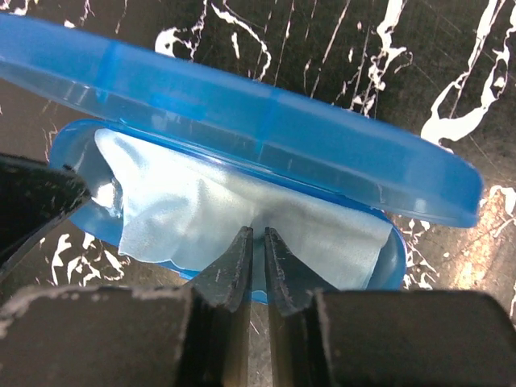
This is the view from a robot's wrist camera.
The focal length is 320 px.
- Tell me the sideways offset of the light blue cloth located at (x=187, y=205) relative to the end effector. [cm]
- Left: 3.3 cm.
- How far is it, along the gripper's heading, from the fingertips to the light blue cloth? [cm]
- Approximately 1.1 cm.
